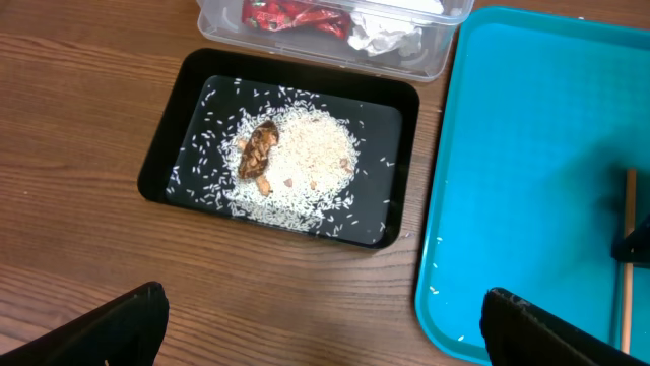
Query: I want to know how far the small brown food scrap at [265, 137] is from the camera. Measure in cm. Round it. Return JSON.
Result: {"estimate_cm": 37}
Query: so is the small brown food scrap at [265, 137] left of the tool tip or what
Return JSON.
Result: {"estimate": true}
